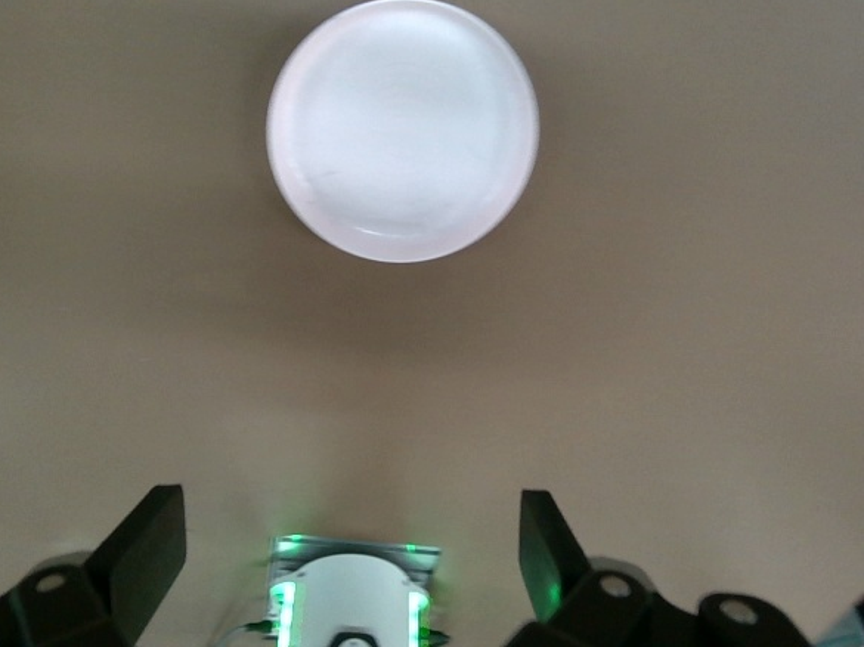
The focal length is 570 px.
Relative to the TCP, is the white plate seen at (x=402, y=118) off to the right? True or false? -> True.
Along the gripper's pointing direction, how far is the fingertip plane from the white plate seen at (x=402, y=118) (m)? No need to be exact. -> 0.26 m.
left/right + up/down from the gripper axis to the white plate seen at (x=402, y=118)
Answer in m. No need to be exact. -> Right by 0.02 m, up by 0.16 m.
